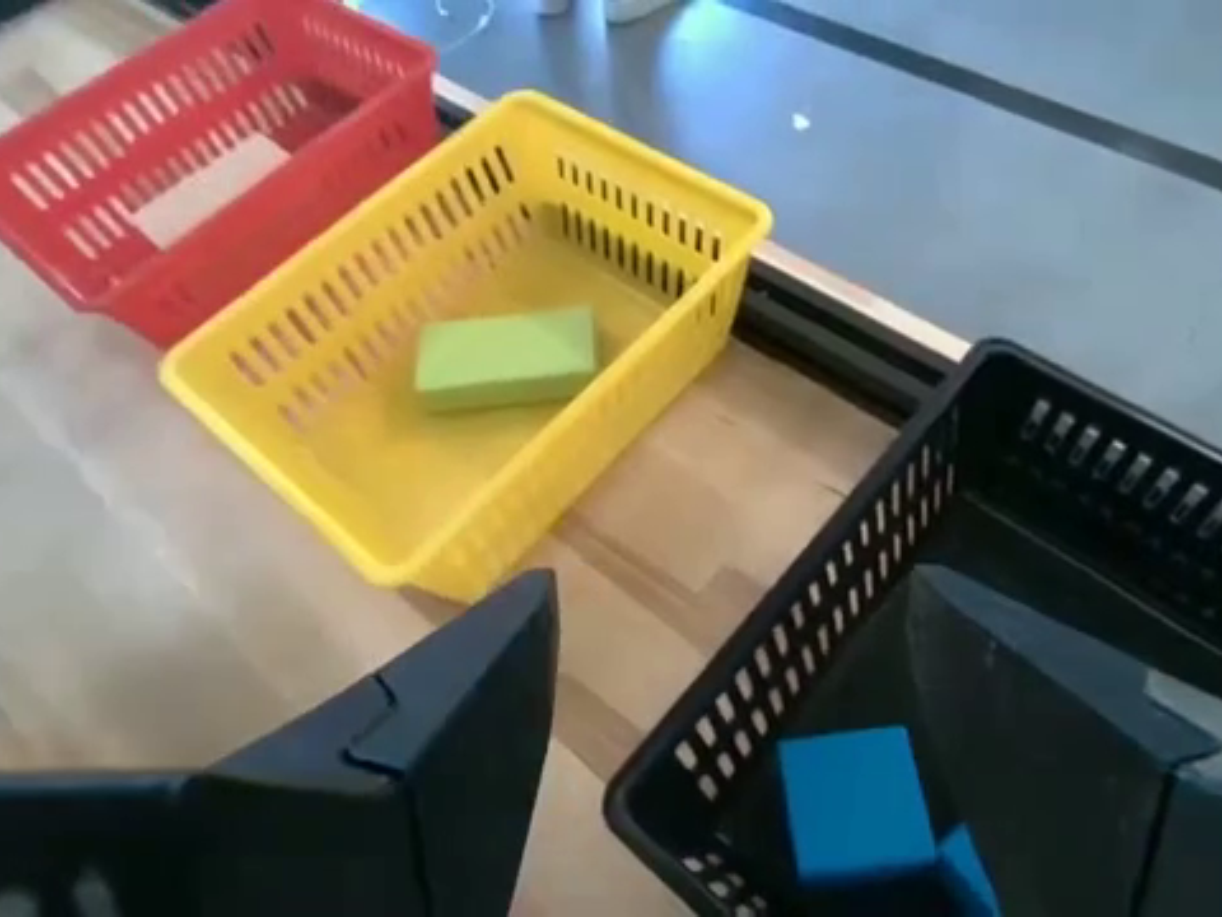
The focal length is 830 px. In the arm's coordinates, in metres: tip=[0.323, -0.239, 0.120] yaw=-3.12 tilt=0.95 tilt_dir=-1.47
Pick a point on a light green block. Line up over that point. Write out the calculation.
Light green block: at (500, 360)
Going straight down, the gripper lands at: (759, 802)
Offset right in the image: about -0.077 m
Offset up in the image: about 0.137 m
Image right, in the arm's axes = (cos(yaw), sin(yaw)) = (cos(-3.12), sin(-3.12)) = (-1.000, -0.022)
Image up, in the arm's axes = (-sin(yaw), cos(yaw)) = (0.022, -1.000)
Move = offset right * image right + offset up * image up = -0.077 * (-1.000, -0.022) + 0.137 * (0.022, -1.000) = (0.080, -0.135) m
Goal = tip + move = (0.323, -0.239) + (0.080, -0.135) = (0.403, -0.374) m
Distance to move = sqrt(0.080^2 + (-0.135)^2) = 0.157 m
Lined up to begin with (within 0.02 m)? 0.157 >= 0.02, so no
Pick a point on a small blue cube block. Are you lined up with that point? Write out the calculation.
Small blue cube block: at (856, 801)
Going straight down, the gripper lands at: (759, 802)
Offset right in the image: about 0.022 m
Offset up in the image: about -0.005 m
Image right, in the arm's axes = (cos(yaw), sin(yaw)) = (cos(-3.12), sin(-3.12)) = (-1.000, -0.022)
Image up, in the arm's axes = (-sin(yaw), cos(yaw)) = (0.022, -1.000)
Move = offset right * image right + offset up * image up = 0.022 * (-1.000, -0.022) + (-0.005) * (0.022, -1.000) = (-0.022, 0.005) m
Goal = tip + move = (0.323, -0.239) + (-0.022, 0.005) = (0.301, -0.234) m
Distance to move = sqrt((-0.022)^2 + 0.005^2) = 0.023 m
Lined up (within 0.02 m)? 0.023 >= 0.02, so no
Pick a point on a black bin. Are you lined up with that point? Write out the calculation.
Black bin: at (1037, 487)
Going straight down, the gripper lands at: (759, 802)
Offset right in the image: about 0.084 m
Offset up in the image: about 0.078 m
Image right, in the arm's axes = (cos(yaw), sin(yaw)) = (cos(-3.12), sin(-3.12)) = (-1.000, -0.022)
Image up, in the arm's axes = (-sin(yaw), cos(yaw)) = (0.022, -1.000)
Move = offset right * image right + offset up * image up = 0.084 * (-1.000, -0.022) + 0.078 * (0.022, -1.000) = (-0.082, -0.080) m
Goal = tip + move = (0.323, -0.239) + (-0.082, -0.080) = (0.241, -0.319) m
Distance to move = sqrt((-0.082)^2 + (-0.080)^2) = 0.115 m
Lined up (within 0.02 m)? 0.115 >= 0.02, so no
